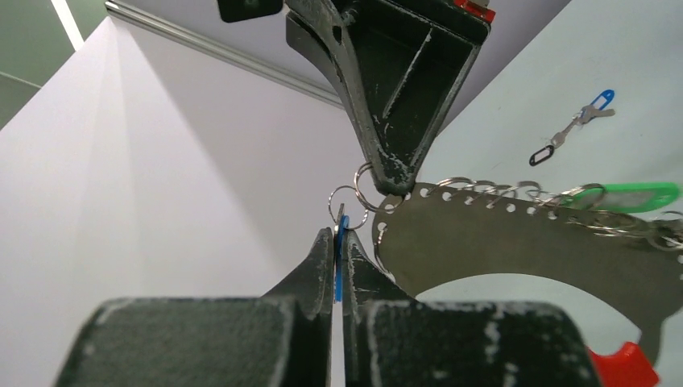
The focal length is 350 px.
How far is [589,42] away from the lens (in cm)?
52.8

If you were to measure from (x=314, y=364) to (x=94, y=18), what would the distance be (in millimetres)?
2068

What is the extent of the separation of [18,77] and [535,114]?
8.586 feet

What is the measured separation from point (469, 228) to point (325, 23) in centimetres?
11.4

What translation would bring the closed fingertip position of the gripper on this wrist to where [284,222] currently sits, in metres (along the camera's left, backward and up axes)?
(0.136, -0.659, -0.048)

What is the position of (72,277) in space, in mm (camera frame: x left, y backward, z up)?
(492, -620, -151)

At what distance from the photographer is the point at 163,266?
681mm

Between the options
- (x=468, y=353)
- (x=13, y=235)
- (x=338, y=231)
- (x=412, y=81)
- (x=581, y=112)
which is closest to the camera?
(x=468, y=353)

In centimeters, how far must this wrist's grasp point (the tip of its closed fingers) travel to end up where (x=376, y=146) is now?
4.2

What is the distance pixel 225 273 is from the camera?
0.718 meters

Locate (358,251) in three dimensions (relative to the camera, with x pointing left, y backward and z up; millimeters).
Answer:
(-5, -115, -19)

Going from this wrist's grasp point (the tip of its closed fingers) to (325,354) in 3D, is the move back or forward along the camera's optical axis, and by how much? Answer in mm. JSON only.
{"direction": "back", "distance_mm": 94}

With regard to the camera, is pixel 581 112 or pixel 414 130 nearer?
pixel 414 130

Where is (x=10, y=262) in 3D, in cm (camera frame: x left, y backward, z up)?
(58.0, -59.9, -11.9)

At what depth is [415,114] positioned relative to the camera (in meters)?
0.156

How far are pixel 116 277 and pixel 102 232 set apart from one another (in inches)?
3.71

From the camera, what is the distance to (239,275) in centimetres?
72.7

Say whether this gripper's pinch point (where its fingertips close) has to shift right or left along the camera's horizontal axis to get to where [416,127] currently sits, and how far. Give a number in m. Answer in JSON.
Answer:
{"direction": "right", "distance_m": 0.034}

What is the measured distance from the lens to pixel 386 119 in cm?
15.4

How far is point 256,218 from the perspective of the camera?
789mm

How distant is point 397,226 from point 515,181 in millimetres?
511

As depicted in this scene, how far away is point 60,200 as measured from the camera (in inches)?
26.04

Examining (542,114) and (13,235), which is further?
(13,235)

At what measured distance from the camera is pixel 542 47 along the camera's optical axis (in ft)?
2.102

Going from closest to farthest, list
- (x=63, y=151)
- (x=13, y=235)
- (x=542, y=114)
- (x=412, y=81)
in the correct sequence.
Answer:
1. (x=412, y=81)
2. (x=542, y=114)
3. (x=13, y=235)
4. (x=63, y=151)

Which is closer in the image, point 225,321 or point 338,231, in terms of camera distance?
point 225,321

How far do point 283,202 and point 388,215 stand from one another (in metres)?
0.700
